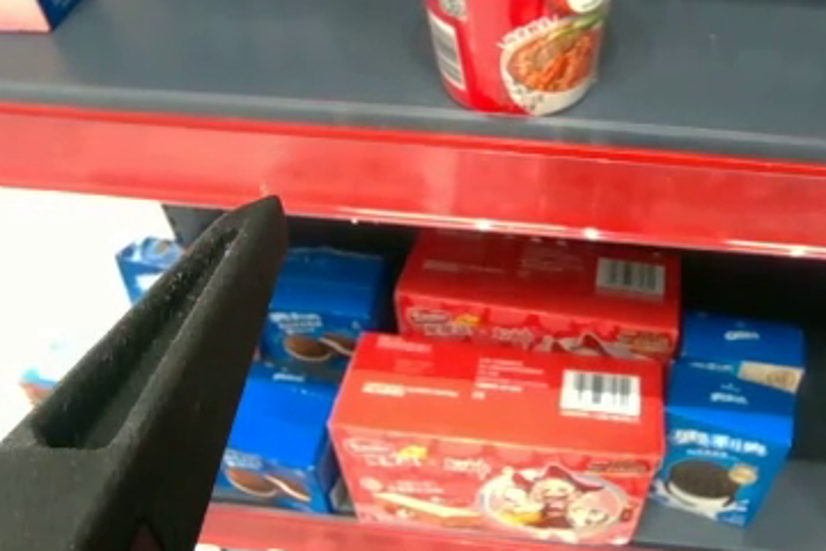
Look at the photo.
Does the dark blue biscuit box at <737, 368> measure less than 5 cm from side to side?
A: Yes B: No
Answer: B: No
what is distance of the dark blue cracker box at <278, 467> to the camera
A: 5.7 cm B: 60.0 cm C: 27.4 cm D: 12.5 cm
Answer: B: 60.0 cm
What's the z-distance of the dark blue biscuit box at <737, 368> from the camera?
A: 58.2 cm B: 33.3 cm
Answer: A: 58.2 cm
